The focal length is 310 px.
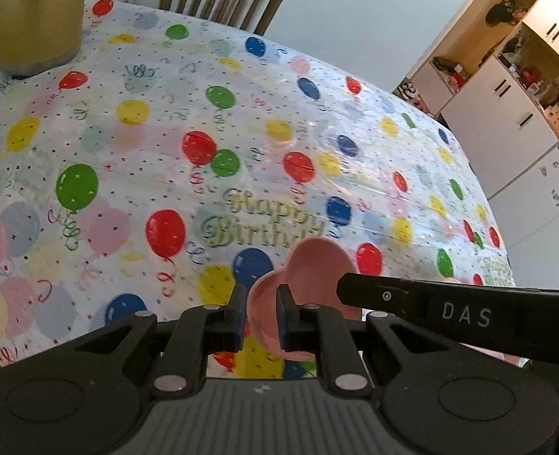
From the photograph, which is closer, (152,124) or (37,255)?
(37,255)

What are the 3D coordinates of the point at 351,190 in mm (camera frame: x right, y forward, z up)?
(99, 414, 50)

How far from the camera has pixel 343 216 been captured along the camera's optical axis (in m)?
0.38

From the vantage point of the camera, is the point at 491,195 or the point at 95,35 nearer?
the point at 95,35

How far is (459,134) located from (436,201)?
230.5 centimetres

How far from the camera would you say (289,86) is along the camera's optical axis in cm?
47.7

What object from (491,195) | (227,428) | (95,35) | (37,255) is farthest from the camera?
(491,195)

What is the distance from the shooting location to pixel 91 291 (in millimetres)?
218

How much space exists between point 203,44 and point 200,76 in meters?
0.10

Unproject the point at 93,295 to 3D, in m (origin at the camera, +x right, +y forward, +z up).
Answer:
(-0.152, 0.218, -0.058)

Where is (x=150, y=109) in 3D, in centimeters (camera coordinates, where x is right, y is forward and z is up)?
(-15.5, 33.2, 14.3)

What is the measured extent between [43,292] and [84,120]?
19.6cm

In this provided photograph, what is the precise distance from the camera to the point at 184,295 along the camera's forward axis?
0.25 m

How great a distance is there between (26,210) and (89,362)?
24.7cm

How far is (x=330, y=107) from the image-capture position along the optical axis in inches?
19.61

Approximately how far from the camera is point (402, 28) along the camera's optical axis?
107.9 centimetres

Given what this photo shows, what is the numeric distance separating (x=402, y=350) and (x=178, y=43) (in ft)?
1.68

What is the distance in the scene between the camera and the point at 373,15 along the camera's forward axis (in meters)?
1.03

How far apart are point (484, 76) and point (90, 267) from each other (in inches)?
114.49

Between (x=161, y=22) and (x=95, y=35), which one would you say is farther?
(x=161, y=22)

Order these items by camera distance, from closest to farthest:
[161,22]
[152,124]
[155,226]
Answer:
[155,226]
[152,124]
[161,22]

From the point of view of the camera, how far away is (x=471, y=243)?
50.9 centimetres

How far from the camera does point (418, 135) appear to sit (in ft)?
2.00
